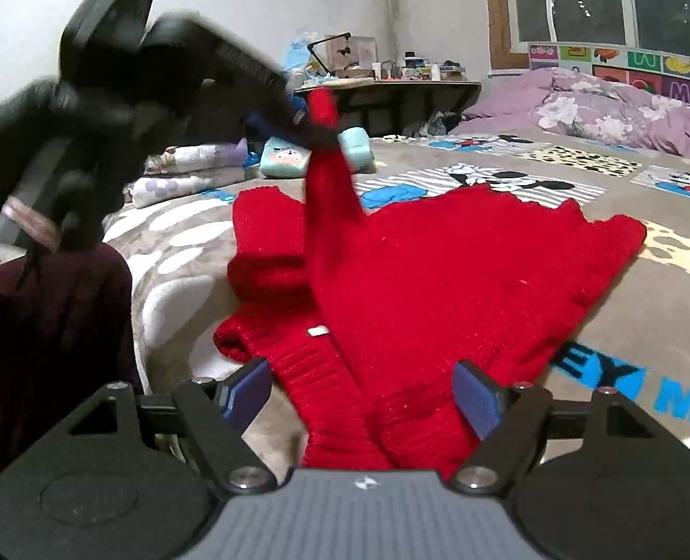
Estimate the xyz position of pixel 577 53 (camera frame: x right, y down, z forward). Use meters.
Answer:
(1.071, -1.054, 1.346)

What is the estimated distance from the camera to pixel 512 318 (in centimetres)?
21.0

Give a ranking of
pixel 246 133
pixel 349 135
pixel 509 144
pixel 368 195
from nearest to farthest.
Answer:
pixel 246 133 → pixel 368 195 → pixel 349 135 → pixel 509 144

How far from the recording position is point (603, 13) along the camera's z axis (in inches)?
45.81

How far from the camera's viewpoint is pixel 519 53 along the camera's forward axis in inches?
63.46

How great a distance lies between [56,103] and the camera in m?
0.138

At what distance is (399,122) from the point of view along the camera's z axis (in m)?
2.361

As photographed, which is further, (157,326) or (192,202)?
(192,202)

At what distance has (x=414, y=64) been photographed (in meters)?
2.079

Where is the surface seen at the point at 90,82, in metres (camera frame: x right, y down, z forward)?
(-0.134, -0.101, 0.152)

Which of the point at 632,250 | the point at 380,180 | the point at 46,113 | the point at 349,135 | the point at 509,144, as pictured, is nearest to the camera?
the point at 46,113

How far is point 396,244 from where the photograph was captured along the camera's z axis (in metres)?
0.310

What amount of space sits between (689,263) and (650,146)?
109.9cm

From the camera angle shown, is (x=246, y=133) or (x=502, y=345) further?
(x=246, y=133)

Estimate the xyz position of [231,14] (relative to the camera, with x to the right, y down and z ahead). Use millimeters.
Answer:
(-578, -1306, 1543)

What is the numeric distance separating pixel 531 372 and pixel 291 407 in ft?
0.420

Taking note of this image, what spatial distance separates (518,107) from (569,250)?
4.860 feet

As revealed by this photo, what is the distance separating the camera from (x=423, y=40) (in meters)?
2.022

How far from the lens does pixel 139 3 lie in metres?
0.152

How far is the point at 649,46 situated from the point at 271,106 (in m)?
1.856

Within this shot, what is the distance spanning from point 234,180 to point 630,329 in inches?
25.02

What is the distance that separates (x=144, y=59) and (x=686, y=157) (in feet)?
4.856

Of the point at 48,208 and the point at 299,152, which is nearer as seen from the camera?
the point at 48,208
